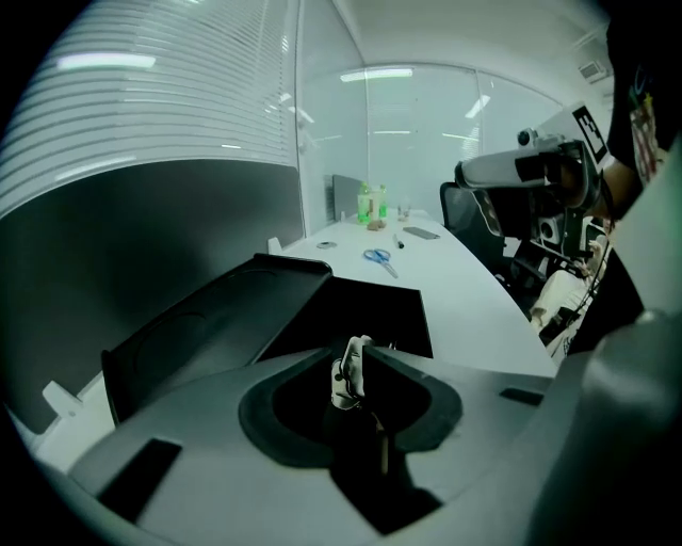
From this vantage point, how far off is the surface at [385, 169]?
The depth is 146.9 centimetres.
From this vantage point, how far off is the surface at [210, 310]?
The depth is 13.2 centimetres.
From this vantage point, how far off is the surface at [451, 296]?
The depth is 25.8 centimetres.
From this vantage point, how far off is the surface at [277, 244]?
The depth is 42.6 centimetres.
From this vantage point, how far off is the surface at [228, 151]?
The depth is 26.3 centimetres.
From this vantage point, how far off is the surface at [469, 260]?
The depth is 40.1 centimetres.
